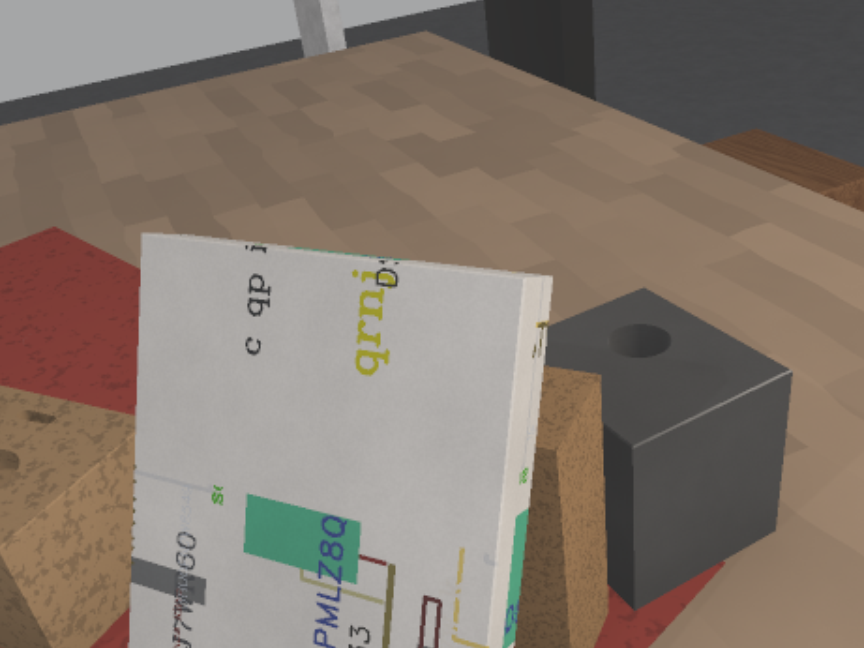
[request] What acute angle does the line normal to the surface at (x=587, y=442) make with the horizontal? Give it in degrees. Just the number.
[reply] 0
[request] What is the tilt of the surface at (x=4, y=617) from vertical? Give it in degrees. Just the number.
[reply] 0
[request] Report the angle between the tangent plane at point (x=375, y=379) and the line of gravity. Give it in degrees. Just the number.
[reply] 27
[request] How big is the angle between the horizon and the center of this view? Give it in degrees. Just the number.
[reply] 30
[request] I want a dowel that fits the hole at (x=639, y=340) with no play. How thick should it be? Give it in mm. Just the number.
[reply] 20
